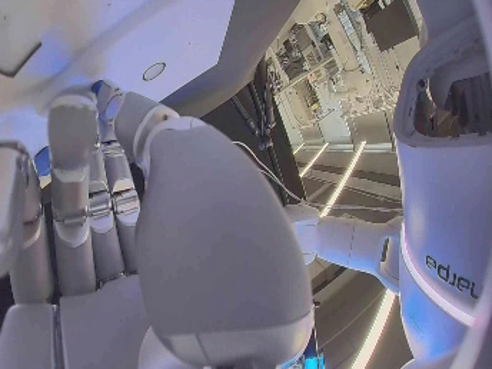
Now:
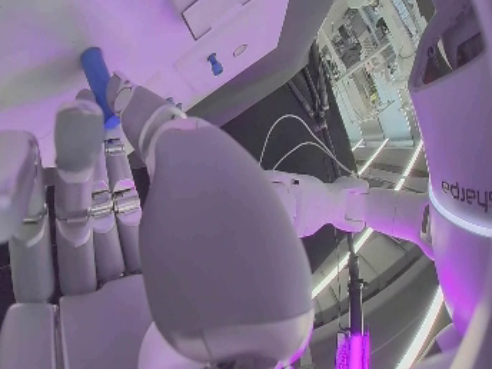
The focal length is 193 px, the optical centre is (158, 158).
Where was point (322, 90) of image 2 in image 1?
[268, 107]
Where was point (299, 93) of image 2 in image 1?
[243, 109]
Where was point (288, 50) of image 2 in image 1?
[231, 68]
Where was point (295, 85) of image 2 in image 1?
[239, 100]
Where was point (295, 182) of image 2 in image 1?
hidden
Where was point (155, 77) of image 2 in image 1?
[4, 130]
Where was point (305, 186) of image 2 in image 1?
hidden
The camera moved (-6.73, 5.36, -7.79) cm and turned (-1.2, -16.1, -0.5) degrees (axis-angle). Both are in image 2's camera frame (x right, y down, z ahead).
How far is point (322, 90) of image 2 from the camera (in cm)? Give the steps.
Same point in image 1: (268, 107)
Lens distortion: too large to triangulate
Estimated depth ≈ 55.5 cm
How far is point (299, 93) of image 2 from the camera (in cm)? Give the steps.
Same point in image 1: (243, 109)
Lens distortion: too large to triangulate
Estimated depth ≈ 62.4 cm
